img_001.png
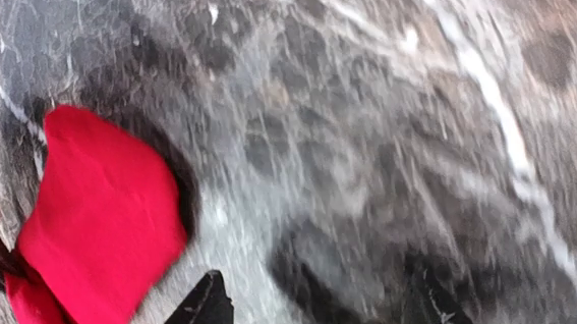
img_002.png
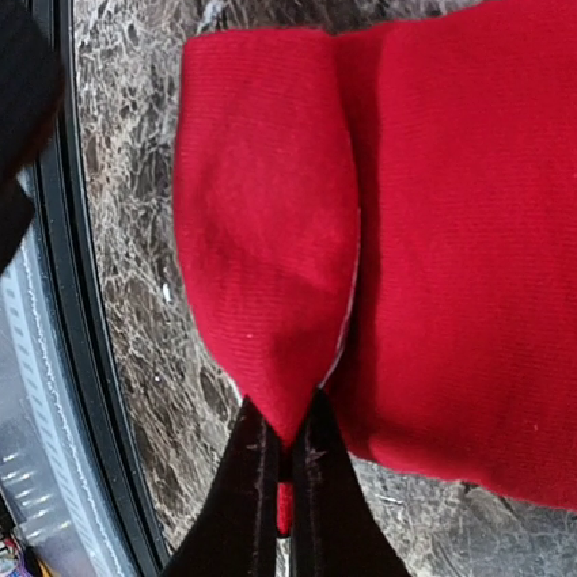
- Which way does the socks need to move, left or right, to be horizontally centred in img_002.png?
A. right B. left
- B
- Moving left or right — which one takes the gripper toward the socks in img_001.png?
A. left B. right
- A
